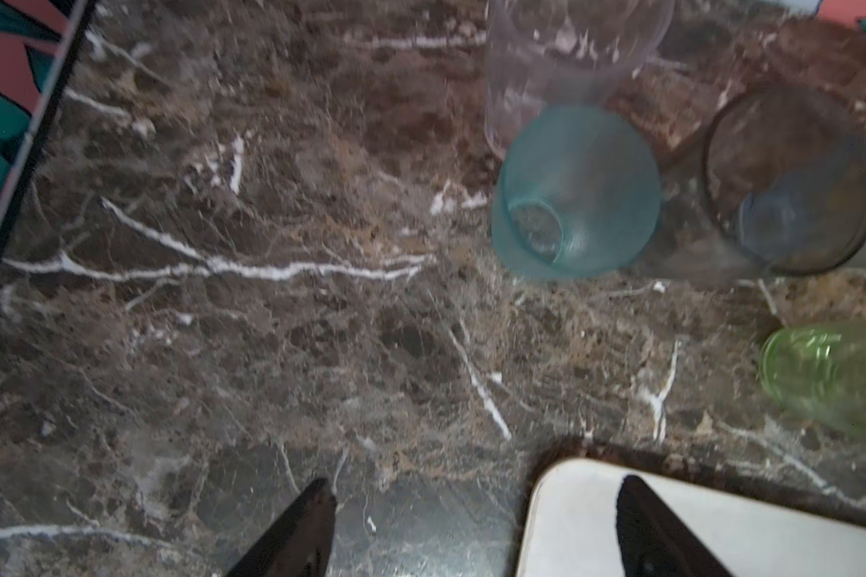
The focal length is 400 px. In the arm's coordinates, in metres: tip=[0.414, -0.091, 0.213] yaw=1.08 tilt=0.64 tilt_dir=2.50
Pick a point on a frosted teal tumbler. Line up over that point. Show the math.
Frosted teal tumbler: at (580, 213)
Where the gripper would land: (444, 393)
Offset right in the image ~ 0.062 m
Offset up in the image ~ 0.091 m
Image right, in the arm's axes = (cos(yaw), sin(yaw)) = (cos(1.08), sin(1.08)) = (0.471, 0.882)
Image up, in the arm's axes = (-sin(yaw), cos(yaw)) = (-0.882, 0.471)
Move = offset right * image right + offset up * image up = 0.062 * (0.471, 0.882) + 0.091 * (-0.882, 0.471) = (-0.051, 0.098) m
Target = tip + move = (0.414, -0.091) + (-0.051, 0.098) = (0.363, 0.007) m
Distance to move = sqrt((-0.051)**2 + 0.098**2) = 0.110 m
Lined up before the move (within 0.02 m)? 0.110 >= 0.02, so no
